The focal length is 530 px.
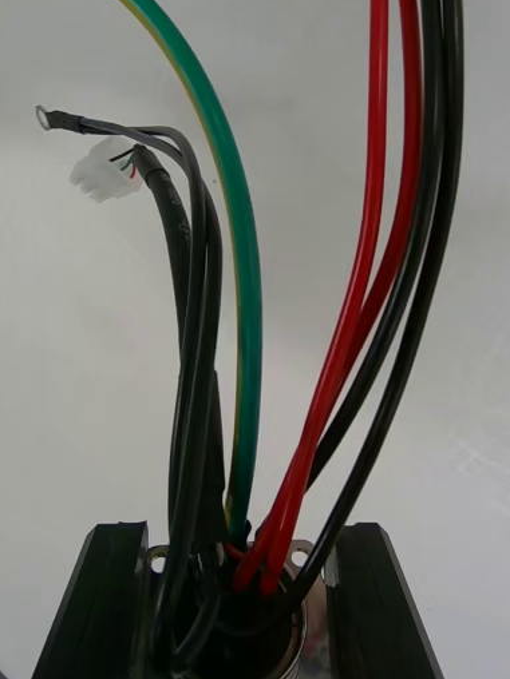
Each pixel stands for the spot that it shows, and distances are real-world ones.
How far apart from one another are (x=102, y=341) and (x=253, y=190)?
12.0cm

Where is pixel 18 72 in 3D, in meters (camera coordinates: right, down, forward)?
(-0.141, -0.159, 0.299)

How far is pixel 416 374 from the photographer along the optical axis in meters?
0.234

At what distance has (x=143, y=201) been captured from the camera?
0.277 m

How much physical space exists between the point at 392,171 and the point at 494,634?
0.677 feet

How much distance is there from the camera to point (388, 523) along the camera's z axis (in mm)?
246

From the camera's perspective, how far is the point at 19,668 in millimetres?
340

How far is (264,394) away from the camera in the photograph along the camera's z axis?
0.262m

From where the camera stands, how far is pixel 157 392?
0.284 meters

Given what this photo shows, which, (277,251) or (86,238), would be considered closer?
(277,251)

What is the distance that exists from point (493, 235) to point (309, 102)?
103 millimetres

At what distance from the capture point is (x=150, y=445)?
0.947 ft

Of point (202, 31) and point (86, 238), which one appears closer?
point (202, 31)

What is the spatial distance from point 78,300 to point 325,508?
0.573 ft

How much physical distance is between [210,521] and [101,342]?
0.746 feet

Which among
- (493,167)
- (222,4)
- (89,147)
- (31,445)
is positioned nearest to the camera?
(493,167)

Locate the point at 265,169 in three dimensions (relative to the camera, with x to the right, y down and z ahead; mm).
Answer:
(5, -83, 251)

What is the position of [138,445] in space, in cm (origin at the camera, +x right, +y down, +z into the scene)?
(-6.4, 5.8, 29.2)

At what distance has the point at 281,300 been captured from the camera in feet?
0.833

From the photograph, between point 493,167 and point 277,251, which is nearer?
point 493,167

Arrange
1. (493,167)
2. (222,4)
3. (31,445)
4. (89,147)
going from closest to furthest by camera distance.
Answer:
1. (493,167)
2. (222,4)
3. (89,147)
4. (31,445)

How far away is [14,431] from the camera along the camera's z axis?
324 mm

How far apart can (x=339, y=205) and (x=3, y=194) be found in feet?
0.677
